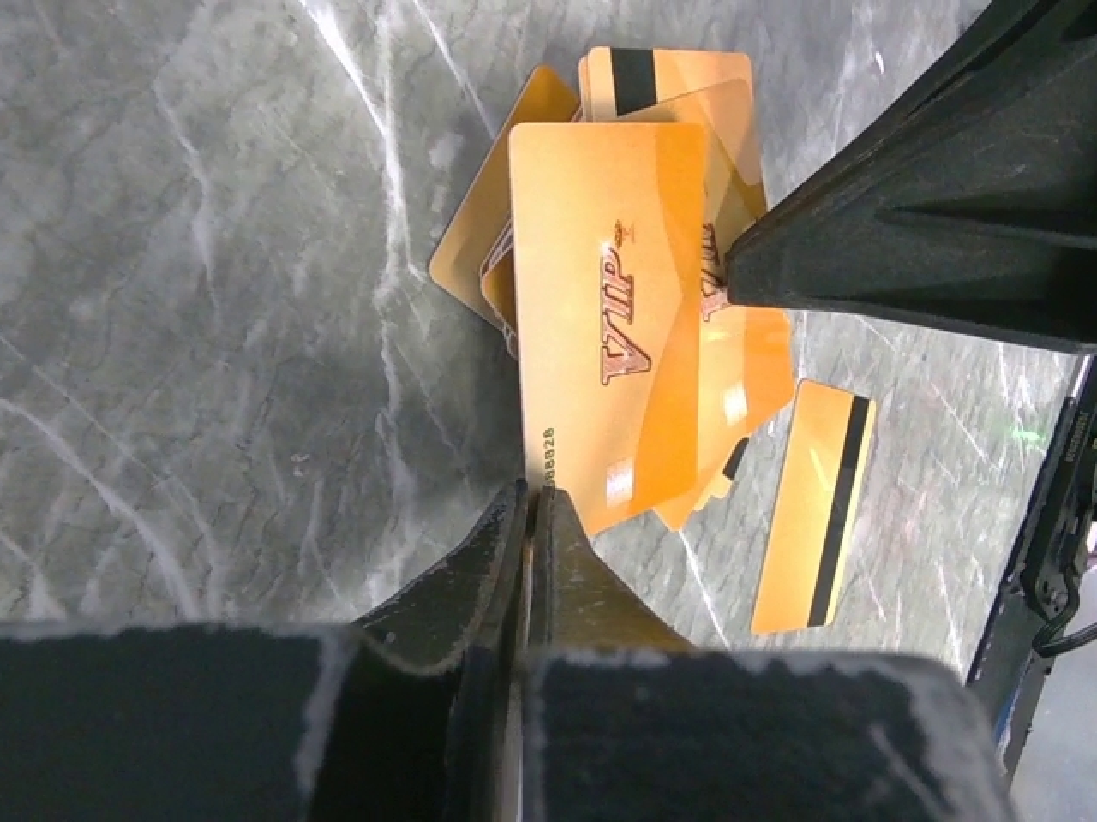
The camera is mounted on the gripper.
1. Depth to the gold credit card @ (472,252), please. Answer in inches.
6.0 inches
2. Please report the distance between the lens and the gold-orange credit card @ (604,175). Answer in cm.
14.5 centimeters
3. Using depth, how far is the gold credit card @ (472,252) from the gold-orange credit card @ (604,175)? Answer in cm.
3.1 centimeters
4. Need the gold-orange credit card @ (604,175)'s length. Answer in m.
0.083 meters
